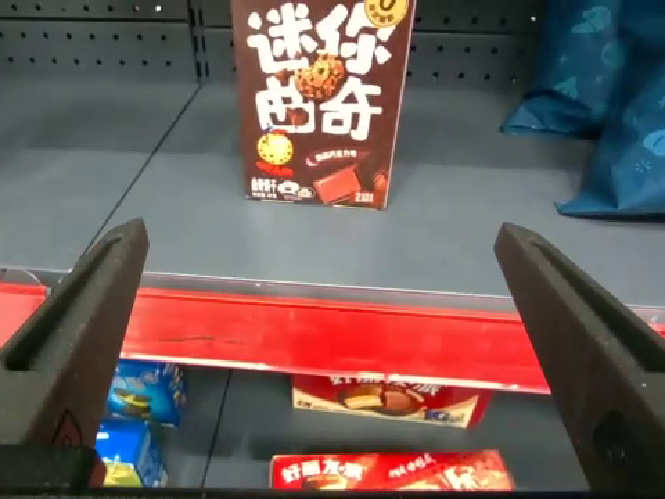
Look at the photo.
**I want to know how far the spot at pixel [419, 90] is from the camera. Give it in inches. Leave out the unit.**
18.5

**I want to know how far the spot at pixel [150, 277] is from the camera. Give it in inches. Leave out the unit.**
9.6

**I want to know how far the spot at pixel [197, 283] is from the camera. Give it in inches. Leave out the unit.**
9.6

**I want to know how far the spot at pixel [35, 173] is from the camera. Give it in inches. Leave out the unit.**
12.4

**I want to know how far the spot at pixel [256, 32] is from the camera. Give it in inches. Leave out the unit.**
9.1

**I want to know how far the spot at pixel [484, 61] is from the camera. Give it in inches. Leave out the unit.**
18.2

